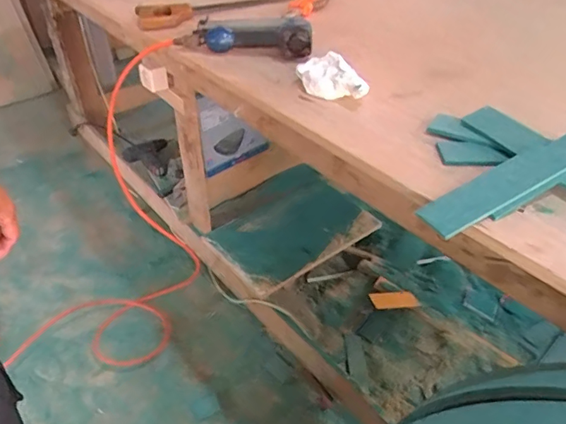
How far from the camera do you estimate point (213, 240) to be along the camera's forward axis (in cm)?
138.1

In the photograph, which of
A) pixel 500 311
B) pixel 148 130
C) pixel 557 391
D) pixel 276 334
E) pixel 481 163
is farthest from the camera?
pixel 148 130

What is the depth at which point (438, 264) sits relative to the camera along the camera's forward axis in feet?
4.811

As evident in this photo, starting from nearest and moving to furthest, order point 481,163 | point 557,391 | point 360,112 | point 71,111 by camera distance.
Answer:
point 557,391 < point 481,163 < point 360,112 < point 71,111

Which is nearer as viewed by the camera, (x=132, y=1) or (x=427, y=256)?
(x=132, y=1)

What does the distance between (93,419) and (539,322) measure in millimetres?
1189

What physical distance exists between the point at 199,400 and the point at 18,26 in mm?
2129

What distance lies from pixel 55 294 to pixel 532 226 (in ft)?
4.607

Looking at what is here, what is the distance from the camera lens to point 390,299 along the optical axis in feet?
4.410

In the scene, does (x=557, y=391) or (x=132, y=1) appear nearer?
(x=557, y=391)

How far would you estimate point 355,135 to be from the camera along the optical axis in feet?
2.269

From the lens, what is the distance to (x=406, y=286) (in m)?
1.452

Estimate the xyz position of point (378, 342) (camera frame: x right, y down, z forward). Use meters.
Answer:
(0.266, 0.364, 1.352)

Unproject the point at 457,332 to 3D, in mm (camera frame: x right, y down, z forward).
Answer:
(471, 328, 1317)

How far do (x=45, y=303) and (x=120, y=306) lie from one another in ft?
0.823

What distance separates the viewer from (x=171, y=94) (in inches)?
45.78

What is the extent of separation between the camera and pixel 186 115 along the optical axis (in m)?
1.198

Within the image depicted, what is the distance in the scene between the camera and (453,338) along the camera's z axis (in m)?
1.311

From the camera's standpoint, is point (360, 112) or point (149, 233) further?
point (149, 233)

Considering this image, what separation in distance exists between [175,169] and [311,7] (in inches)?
29.47

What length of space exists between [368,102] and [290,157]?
0.880 metres

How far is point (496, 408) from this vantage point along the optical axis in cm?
51.1

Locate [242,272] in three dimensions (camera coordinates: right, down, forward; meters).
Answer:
(-0.109, 0.161, 1.298)
